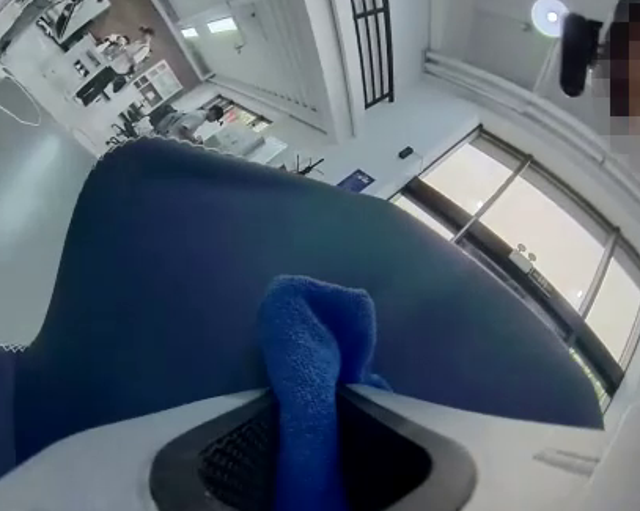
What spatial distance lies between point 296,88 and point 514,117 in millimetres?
3475

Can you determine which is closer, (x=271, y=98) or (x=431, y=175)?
(x=431, y=175)

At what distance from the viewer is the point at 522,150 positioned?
9.424 feet

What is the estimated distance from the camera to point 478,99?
310.6 cm

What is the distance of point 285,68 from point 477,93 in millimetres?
3110

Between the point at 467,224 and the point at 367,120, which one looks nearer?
the point at 467,224

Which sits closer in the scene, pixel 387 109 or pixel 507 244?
pixel 507 244

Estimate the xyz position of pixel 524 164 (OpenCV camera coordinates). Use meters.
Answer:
(2.982, -1.357, 2.749)

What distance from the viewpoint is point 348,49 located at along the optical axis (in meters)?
2.13

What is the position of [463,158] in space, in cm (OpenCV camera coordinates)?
(209.0, -143.8, 306.0)

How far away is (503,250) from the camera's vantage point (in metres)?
2.26

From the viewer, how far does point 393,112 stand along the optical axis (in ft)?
10.66

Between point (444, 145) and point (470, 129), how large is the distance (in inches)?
31.00

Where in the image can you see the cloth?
(320, 390)

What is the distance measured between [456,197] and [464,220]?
431mm

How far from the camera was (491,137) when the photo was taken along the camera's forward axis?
123.13 inches

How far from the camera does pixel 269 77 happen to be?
146.70 inches

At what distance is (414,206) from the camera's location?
283.6 cm
